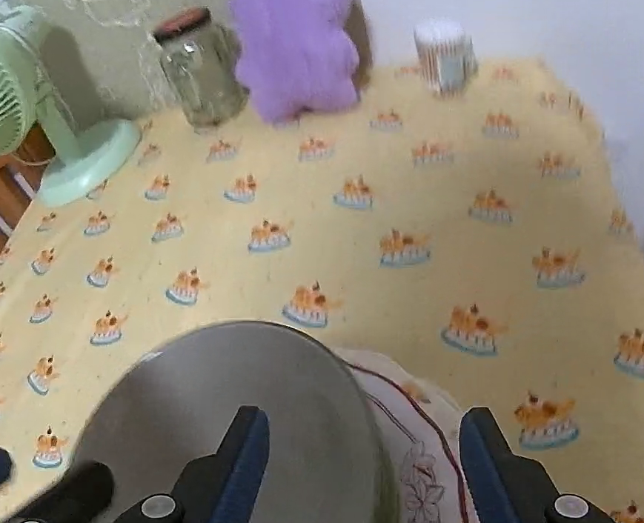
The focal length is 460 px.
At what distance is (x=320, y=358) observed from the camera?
0.486ft

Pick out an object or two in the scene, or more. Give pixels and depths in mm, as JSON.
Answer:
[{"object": "bowls", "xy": [284, 461], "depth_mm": 133}, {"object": "plates", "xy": [441, 504], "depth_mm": 179}]

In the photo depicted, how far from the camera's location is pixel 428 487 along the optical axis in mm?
188

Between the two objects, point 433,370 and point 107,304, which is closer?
point 433,370

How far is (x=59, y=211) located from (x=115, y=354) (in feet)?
0.964

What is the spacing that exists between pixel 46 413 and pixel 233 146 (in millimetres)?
343

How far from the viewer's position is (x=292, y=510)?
0.120 metres

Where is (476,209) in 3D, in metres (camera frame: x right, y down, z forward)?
(0.124, -0.044, 0.356)

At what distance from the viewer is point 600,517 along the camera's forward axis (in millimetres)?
61

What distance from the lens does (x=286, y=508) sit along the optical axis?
0.398ft

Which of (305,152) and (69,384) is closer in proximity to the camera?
(69,384)

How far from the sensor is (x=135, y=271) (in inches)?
16.19

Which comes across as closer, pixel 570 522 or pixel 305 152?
pixel 570 522

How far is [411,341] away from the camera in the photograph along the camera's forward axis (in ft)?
0.962

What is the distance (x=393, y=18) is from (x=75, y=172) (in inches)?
18.06

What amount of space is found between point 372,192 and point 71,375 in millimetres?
311

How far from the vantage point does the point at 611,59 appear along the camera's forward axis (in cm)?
49.0

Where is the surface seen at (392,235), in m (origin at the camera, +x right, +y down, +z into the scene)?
(0.055, -0.021, 0.359)
